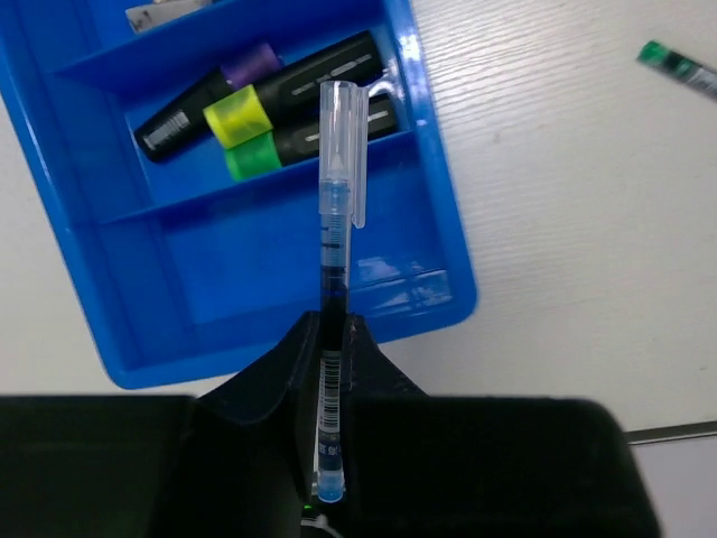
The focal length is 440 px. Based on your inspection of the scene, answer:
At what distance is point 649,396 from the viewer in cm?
27.8

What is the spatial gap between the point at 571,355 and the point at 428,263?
4.32 inches

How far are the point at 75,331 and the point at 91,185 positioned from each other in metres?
0.15

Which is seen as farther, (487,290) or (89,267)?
(487,290)

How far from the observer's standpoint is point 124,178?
273 millimetres

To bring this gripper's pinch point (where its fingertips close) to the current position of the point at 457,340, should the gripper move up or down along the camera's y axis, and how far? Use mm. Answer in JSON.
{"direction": "down", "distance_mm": 27}

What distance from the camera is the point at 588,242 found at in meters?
0.27

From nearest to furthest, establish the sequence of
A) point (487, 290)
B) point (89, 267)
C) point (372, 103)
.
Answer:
point (89, 267), point (372, 103), point (487, 290)

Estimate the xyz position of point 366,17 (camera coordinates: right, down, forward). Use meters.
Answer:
(0.010, -0.148, 0.253)

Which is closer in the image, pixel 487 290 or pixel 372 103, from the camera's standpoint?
pixel 372 103

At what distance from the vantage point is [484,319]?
28.4 cm

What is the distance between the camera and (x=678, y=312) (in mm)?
265

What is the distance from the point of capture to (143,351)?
0.25 meters

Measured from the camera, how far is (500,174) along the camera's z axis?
265 mm

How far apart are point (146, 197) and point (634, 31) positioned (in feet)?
1.01

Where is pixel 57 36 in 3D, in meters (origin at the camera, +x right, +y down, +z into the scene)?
(-0.164, -0.133, 0.244)

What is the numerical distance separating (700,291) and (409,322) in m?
0.19

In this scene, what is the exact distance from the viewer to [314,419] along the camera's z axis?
0.10 metres

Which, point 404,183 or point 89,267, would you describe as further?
point 404,183

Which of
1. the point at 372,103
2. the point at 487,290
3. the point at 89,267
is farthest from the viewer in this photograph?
the point at 487,290

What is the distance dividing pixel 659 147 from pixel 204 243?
286mm

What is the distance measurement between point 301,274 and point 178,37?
0.499 feet

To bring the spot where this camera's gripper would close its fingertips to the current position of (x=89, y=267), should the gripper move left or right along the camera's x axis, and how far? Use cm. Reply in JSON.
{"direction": "left", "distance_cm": 13.2}

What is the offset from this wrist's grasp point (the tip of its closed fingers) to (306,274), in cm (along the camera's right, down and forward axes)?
(-2.4, -1.6, 14.4)

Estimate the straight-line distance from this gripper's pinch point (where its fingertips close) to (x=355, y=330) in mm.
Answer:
26

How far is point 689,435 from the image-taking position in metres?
0.28

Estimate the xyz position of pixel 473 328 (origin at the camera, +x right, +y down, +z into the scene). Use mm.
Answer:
(80, 36, 287)
